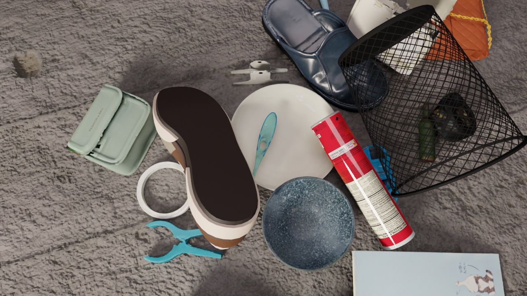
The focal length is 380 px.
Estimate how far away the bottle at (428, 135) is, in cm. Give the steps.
Edge pixels: (427, 102), (427, 161)
Physical size across the view ≈ 10.0 cm
Size in the image = 161 - 102 = 59 px
Distance = focal length × physical size / size in the image = 380 × 10.0 / 59 = 64.4 cm
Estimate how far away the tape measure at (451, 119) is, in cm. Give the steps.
Edge pixels: (445, 95), (466, 137)
Physical size across the view ≈ 7.9 cm
Size in the image = √((466 - 445)² + (137 - 95)²) = 47 px
Distance = focal length × physical size / size in the image = 380 × 7.9 / 47 = 63.9 cm
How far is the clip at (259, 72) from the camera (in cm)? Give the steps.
Edge pixels: (231, 74), (287, 69)
Physical size across the view ≈ 9.7 cm
Size in the image = √((287 - 231)² + (74 - 69)²) = 56 px
Distance = focal length × physical size / size in the image = 380 × 9.7 / 56 = 65.8 cm
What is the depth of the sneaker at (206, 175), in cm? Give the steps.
Edge pixels: (170, 87), (237, 244)
Physical size across the view ≈ 26.4 cm
Size in the image = √((237 - 170)² + (244 - 87)²) = 171 px
Distance = focal length × physical size / size in the image = 380 × 26.4 / 171 = 58.7 cm
